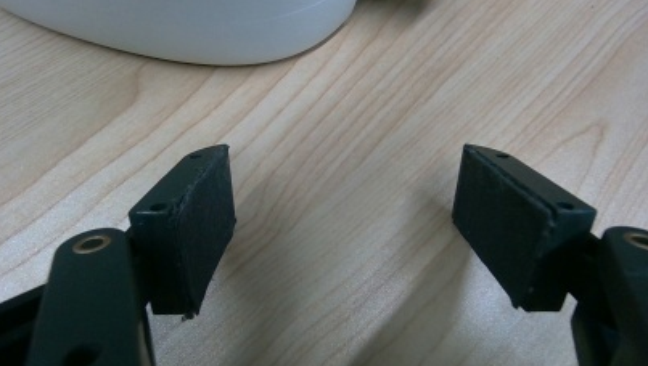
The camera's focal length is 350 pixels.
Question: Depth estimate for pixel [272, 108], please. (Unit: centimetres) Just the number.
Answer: 12.3

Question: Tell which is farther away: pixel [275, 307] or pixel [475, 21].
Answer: pixel [475, 21]

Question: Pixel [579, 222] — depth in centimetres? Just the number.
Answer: 6.1

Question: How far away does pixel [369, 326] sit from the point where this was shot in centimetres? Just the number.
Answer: 9.3

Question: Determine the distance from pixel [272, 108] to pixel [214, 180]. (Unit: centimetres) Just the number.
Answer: 4.7

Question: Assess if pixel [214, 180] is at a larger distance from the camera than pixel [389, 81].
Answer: no

